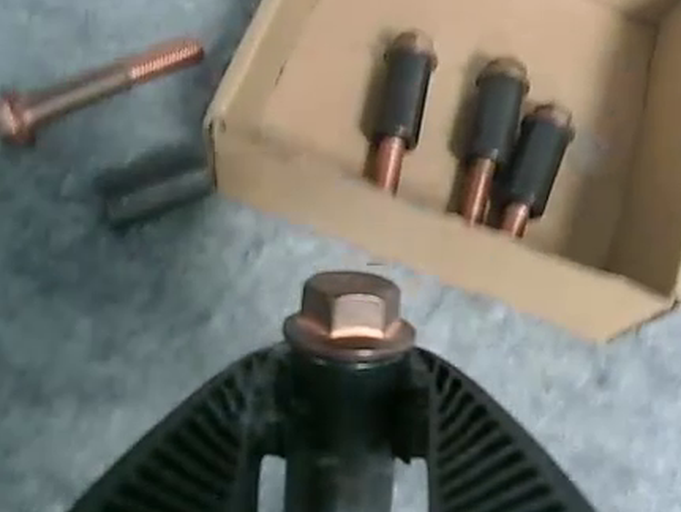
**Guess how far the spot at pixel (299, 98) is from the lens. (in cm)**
26.6 centimeters

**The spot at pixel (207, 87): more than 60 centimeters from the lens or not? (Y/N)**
N

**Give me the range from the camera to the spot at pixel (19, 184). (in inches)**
9.5 inches

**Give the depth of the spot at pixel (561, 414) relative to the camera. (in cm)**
24.1 centimeters

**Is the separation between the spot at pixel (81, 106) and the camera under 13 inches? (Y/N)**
Y

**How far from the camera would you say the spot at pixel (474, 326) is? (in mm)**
248 millimeters

